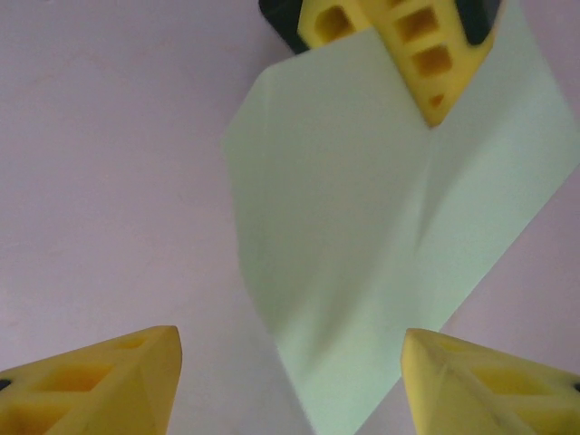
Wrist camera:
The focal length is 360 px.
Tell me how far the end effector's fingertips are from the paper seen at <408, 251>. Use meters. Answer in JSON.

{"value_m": 0.073}

